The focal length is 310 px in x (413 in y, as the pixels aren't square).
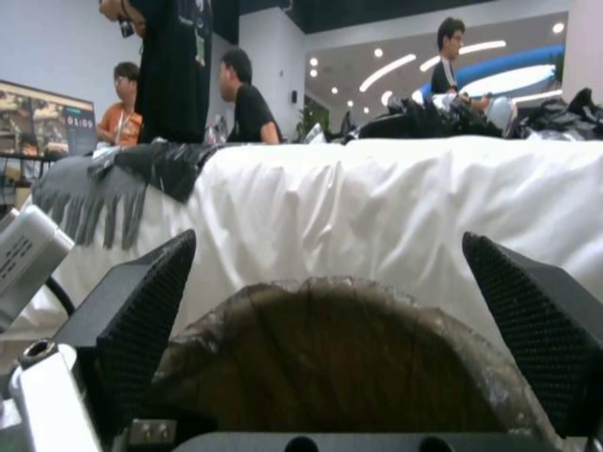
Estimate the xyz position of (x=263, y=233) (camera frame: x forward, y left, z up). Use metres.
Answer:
(0.406, 0.055, -0.006)

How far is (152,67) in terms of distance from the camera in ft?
4.090

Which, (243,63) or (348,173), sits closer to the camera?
(348,173)

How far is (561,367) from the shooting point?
0.256ft

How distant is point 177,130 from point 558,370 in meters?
1.417

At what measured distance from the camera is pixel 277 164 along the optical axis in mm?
421

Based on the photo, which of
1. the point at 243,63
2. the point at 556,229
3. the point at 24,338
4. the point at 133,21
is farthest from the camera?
the point at 243,63

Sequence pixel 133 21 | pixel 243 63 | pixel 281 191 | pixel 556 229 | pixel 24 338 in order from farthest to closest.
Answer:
pixel 243 63, pixel 133 21, pixel 24 338, pixel 281 191, pixel 556 229

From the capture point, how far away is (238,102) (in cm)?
166.7

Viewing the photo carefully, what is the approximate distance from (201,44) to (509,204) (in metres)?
1.354

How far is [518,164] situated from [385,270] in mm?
183

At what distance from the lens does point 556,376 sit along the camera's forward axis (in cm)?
7.9

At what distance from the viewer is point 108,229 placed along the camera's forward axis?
0.585 m

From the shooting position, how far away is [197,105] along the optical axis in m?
1.362

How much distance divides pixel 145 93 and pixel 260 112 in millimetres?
564

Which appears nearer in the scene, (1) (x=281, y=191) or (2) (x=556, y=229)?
(2) (x=556, y=229)

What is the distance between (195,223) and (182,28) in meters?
1.049

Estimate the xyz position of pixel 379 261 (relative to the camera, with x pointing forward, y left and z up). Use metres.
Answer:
(0.325, -0.078, -0.027)

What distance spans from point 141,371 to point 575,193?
1.302ft

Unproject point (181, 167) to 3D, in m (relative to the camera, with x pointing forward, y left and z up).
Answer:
(0.508, 0.207, 0.075)

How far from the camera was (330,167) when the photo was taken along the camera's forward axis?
0.383 m

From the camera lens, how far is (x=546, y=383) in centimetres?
8.3

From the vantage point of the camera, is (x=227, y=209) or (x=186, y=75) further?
(x=186, y=75)
